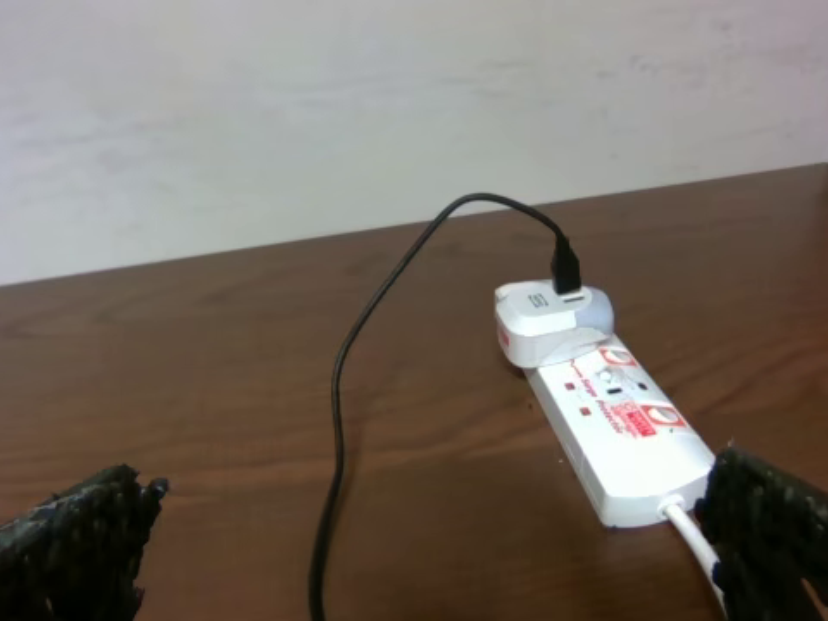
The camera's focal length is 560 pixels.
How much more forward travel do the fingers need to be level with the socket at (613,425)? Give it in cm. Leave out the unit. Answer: 17.4
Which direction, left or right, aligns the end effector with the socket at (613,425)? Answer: right
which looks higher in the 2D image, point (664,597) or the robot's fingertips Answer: the robot's fingertips
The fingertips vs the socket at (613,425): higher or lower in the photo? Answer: lower
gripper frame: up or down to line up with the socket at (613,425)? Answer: down
